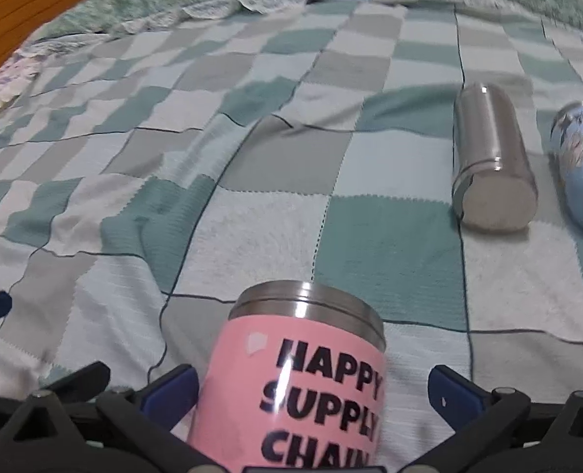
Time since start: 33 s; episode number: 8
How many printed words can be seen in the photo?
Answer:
Three
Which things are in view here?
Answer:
Pink cup-like item, silver cup, partly visible blue item, patchwork cloth, dark gripper
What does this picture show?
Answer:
A pink cup-like item with black lettering sits in front of a gripper on a patchwork cloth, with a silver cup and a partly visible blue item farther back.
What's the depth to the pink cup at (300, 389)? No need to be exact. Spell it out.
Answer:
Twelve centimetres.
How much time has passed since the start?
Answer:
33 s
